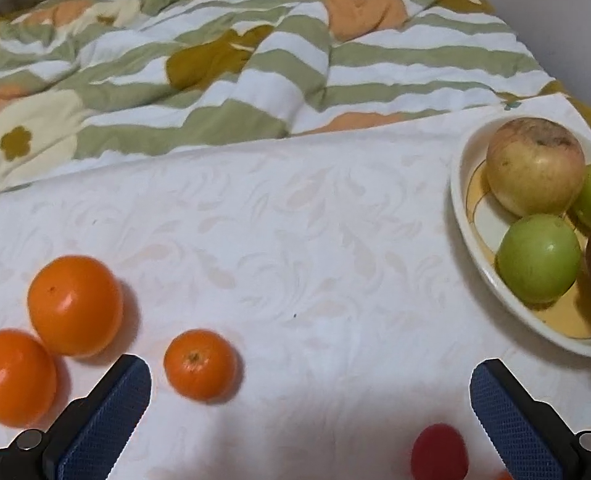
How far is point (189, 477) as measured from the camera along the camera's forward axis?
0.542ft

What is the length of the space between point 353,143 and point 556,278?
0.173 meters

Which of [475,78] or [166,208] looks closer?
[166,208]

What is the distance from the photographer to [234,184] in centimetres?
25.9

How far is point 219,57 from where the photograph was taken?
586 mm

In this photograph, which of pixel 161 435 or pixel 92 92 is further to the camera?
pixel 92 92

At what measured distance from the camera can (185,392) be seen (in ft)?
0.555

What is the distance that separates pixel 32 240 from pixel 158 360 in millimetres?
146

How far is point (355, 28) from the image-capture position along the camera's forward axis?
678mm

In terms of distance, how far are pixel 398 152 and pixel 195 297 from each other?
0.585 feet

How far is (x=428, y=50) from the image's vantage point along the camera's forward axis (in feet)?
2.171

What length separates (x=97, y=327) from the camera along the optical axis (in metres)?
0.176

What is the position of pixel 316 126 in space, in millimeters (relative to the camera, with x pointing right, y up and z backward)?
(29, 163, -531)

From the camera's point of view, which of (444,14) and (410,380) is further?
(444,14)

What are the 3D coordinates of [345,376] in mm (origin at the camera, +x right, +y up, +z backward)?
(27, -73, -193)

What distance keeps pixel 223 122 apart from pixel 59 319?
347 mm

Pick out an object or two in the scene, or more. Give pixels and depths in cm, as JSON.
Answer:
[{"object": "plate", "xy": [464, 194], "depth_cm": 23.1}, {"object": "red cherry tomato", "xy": [438, 456], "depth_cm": 15.1}, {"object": "flowered striped quilt", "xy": [192, 58], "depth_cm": 58.6}]

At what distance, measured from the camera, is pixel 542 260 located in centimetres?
17.7
